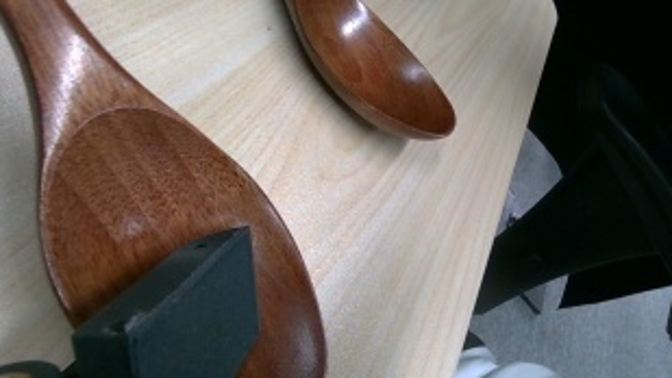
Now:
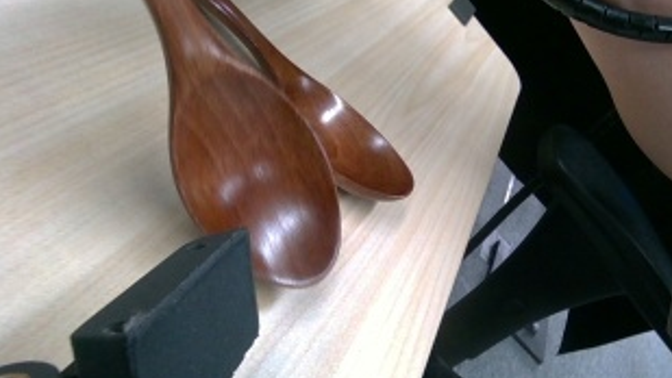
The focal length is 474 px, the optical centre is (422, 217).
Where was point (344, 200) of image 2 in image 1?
[370, 137]
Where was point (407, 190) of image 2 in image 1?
[448, 126]
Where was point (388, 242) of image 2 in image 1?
[420, 190]
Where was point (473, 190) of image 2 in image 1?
[512, 131]
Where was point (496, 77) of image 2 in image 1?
[534, 2]
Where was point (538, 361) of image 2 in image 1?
[536, 312]
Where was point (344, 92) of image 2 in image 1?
[370, 1]
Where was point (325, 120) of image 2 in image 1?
[346, 33]
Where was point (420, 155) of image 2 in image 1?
[457, 85]
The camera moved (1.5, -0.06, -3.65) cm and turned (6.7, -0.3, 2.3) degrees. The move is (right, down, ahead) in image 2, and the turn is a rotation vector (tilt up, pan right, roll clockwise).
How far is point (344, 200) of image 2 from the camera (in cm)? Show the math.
Match in image 1: (370, 137)
Lens distortion: small
With the camera's turn undone = (370, 137) rotated by (-6.7, 0.3, -2.3) degrees = (371, 195)
Parallax in x = 371 - 344 = 27 px
Pixels from centre = 371 - 422 = -51 px
Depth = (focal length · move right - pixels from centre · move ahead) / parallax = (474 · 1.5 - (-51) · (-3.65)) / 27 = (711 - 186.15) / 27 = 524.85 / 27 = 19.4 cm
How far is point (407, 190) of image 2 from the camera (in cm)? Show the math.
Match in image 1: (448, 126)
Lens distortion: small
With the camera's turn undone = (448, 126) rotated by (-6.7, 0.3, -2.3) degrees = (448, 181)
Parallax in x = 448 - 407 = 41 px
Pixels from centre = 448 - 422 = 26 px
Depth = (focal length · move right - pixels from centre · move ahead) / parallax = (474 · 1.5 - 26 · (-3.65)) / 41 = (711 - (-94.9)) / 41 = 805.9 / 41 = 19.7 cm
